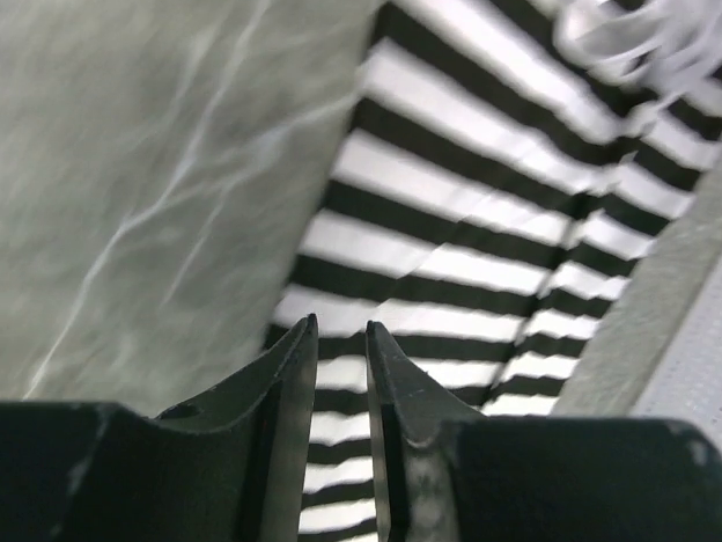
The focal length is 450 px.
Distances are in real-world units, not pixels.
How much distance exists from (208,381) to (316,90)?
14.4 cm

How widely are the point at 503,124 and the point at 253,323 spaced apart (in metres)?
0.170

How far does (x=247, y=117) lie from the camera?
18.0 centimetres

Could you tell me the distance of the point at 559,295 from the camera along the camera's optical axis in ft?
1.067

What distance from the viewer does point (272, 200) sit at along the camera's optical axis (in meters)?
0.199

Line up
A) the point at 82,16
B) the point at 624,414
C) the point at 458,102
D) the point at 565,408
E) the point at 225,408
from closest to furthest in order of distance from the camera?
the point at 225,408 → the point at 82,16 → the point at 458,102 → the point at 565,408 → the point at 624,414

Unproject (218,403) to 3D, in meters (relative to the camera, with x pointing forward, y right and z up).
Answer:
(0.079, -0.025, -0.023)

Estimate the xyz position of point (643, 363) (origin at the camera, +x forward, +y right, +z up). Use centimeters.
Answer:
(48.8, 30.8, -10.0)

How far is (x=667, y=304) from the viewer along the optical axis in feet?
1.495

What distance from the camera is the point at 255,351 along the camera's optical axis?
22.6 centimetres

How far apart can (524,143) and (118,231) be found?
0.702 ft

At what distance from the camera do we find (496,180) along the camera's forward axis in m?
0.259

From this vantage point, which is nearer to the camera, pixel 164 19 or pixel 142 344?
pixel 164 19

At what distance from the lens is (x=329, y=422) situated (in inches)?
10.76

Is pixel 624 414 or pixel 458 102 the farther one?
pixel 624 414

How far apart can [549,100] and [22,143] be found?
0.251m

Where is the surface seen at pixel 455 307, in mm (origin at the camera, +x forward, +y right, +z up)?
(286, 59, -23)

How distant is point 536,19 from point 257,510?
0.255 meters

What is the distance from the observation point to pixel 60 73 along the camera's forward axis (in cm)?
14.5

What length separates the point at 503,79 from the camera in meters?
0.236

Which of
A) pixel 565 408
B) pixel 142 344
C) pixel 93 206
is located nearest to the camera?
pixel 93 206

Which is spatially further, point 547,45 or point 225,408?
point 547,45

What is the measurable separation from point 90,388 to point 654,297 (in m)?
0.468
